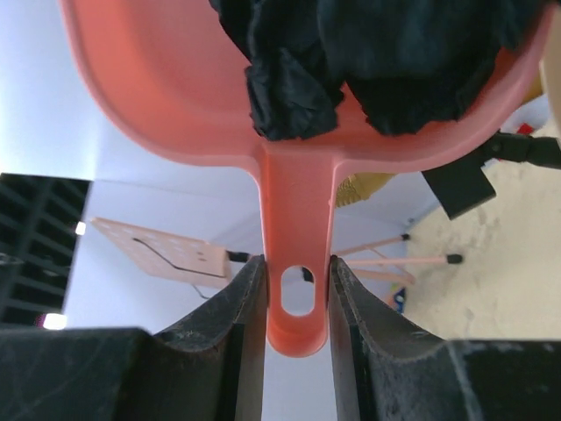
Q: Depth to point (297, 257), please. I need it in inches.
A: The camera is 5.4 inches from point (297, 257).
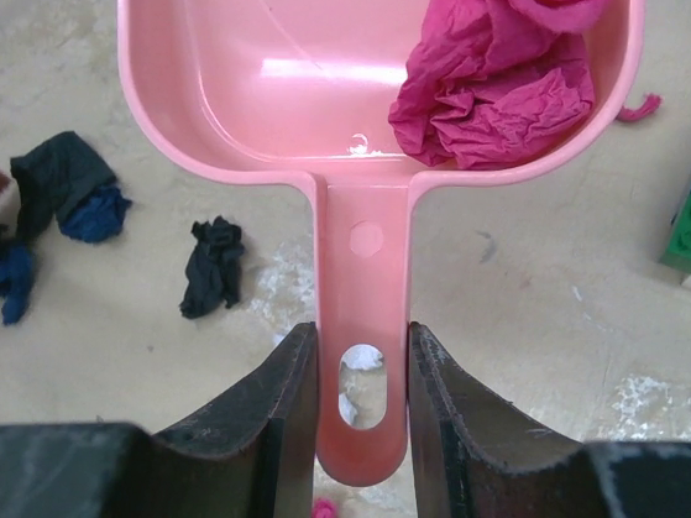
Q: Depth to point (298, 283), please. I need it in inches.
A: The camera is 13.4 inches from point (298, 283).
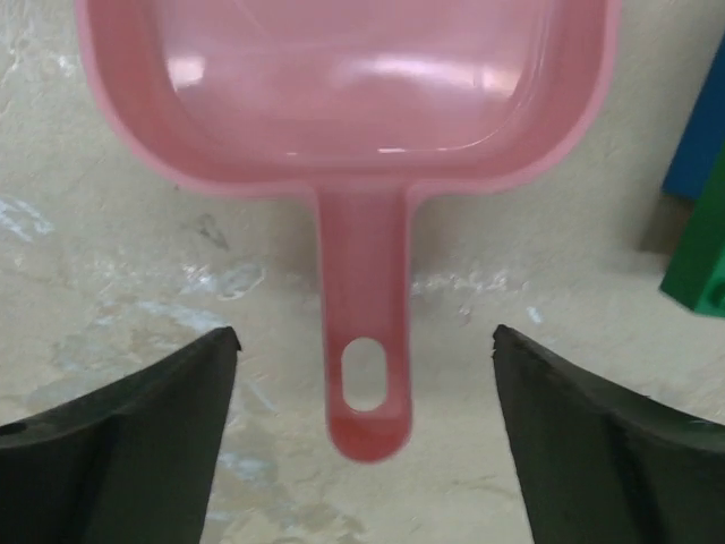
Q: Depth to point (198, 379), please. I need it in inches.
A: The camera is 4.5 inches from point (198, 379).
